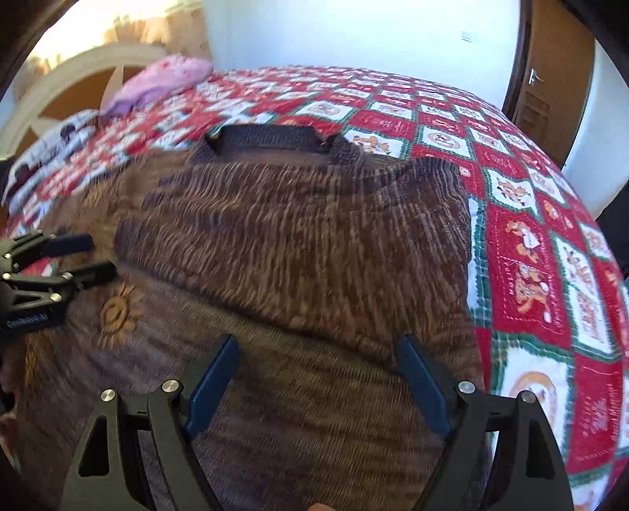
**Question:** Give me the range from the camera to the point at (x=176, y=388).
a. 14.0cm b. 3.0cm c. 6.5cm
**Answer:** c.

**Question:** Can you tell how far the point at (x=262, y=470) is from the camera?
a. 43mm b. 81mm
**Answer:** b.

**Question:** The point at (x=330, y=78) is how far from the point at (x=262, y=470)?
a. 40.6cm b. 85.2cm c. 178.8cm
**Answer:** b.

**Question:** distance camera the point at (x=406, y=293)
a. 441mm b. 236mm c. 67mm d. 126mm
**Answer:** d.

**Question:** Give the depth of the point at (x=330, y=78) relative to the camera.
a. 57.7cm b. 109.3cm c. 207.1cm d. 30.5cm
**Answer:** a.

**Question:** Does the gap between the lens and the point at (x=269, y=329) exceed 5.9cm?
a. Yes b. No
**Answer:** a.

